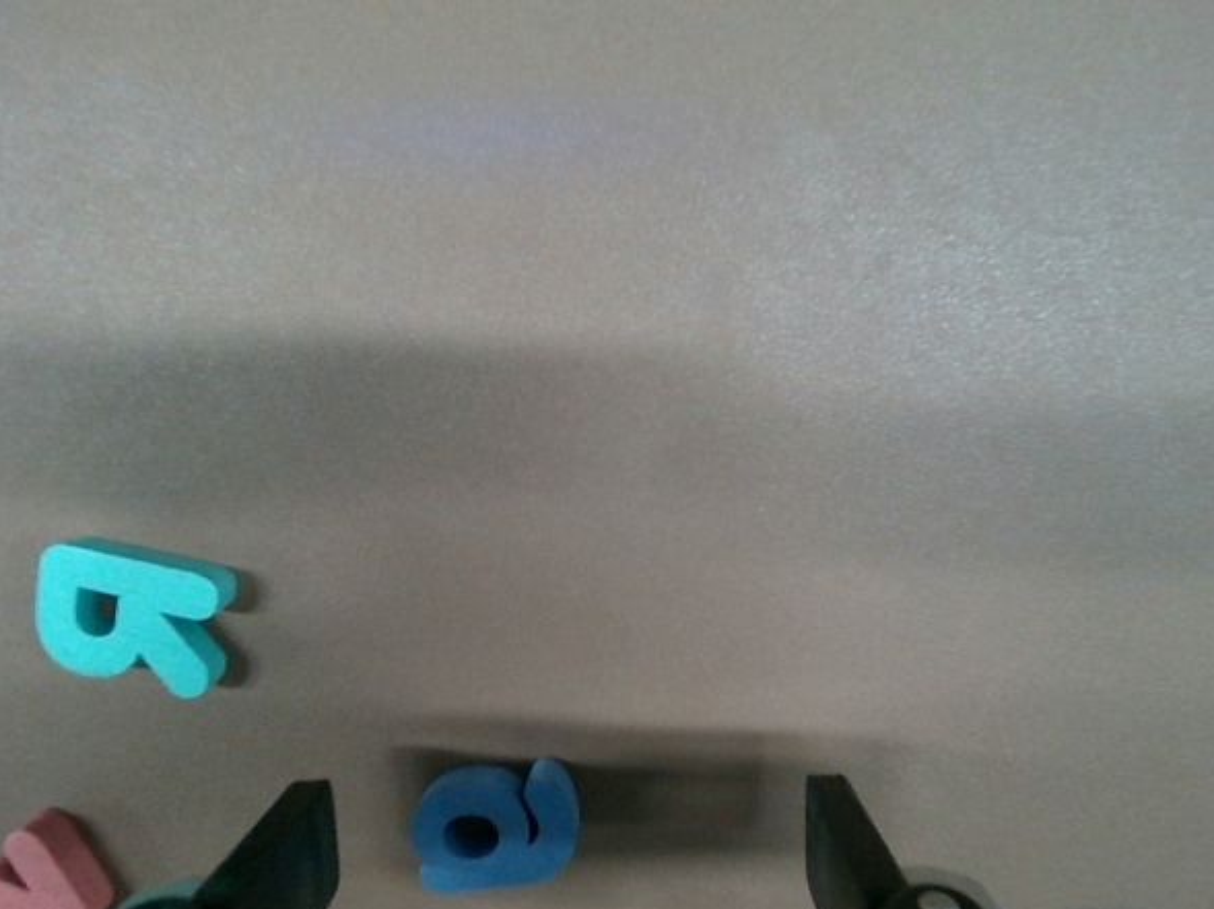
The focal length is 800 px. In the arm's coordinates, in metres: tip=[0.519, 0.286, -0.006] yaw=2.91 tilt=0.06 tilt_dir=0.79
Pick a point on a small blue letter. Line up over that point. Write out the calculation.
Small blue letter: pixel (499, 827)
Going straight down, the gripper lands at: (572, 788)
Gap right in the picture ~ -0.013 m
Gap up in the picture ~ -0.004 m
Picture right, in the arm's axes = (cos(yaw), sin(yaw)) = (cos(2.91), sin(2.91)) = (-0.973, 0.230)
Picture up, in the arm's axes = (-sin(yaw), cos(yaw)) = (-0.230, -0.973)
Move = gap right * picture right + gap up * picture up = -0.013 * (-0.973, 0.230) + (-0.004) * (-0.230, -0.973) = (0.014, 0.001) m
Target = tip + move = (0.519, 0.286) + (0.014, 0.001) = (0.533, 0.287) m
Length of the move = sqrt(0.014**2 + 0.001**2) = 0.014 m
Already lined up (within 0.02 m)? 0.014 < 0.02, so yes
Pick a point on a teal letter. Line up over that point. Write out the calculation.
Teal letter: pixel (137, 615)
Going straight down, the gripper lands at: (572, 788)
Gap right in the picture ~ -0.081 m
Gap up in the picture ~ 0.039 m
Picture right, in the arm's axes = (cos(yaw), sin(yaw)) = (cos(2.91), sin(2.91)) = (-0.973, 0.230)
Picture up, in the arm's axes = (-sin(yaw), cos(yaw)) = (-0.230, -0.973)
Move = gap right * picture right + gap up * picture up = -0.081 * (-0.973, 0.230) + 0.039 * (-0.230, -0.973) = (0.070, -0.057) m
Target = tip + move = (0.519, 0.286) + (0.070, -0.057) = (0.589, 0.229) m
Length of the move = sqrt(0.070**2 + (-0.057)**2) = 0.090 m
Already lined up (within 0.02 m)? 0.090 >= 0.02, so no
